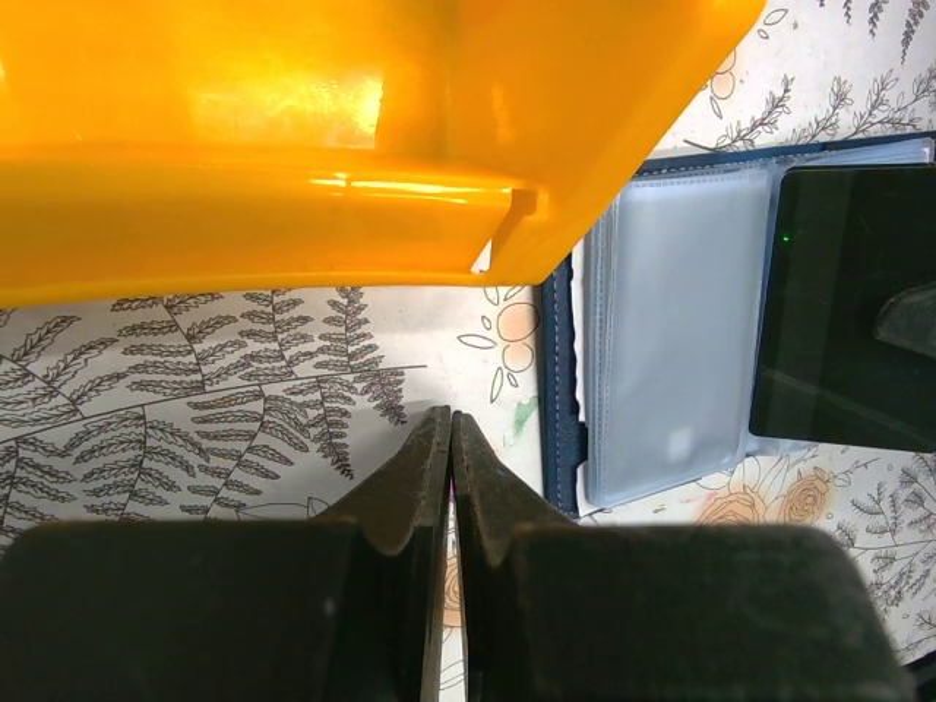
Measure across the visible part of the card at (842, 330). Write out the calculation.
Physical size ≈ 8.7 cm
Endpoints: (842, 167), (842, 443)
Apparent size = 443 - 167 = 276 px
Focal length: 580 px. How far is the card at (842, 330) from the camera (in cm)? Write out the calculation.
Distance from the camera = focal length · physical size / apparent size = 580 · 8.7 / 276 = 18.3 cm
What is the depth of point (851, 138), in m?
0.19
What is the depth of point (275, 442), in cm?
13.8
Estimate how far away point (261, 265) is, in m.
0.09
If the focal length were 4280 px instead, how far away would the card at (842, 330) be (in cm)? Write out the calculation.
Distance from the camera = focal length · physical size / apparent size = 4280 · 8.7 / 276 = 134.9 cm
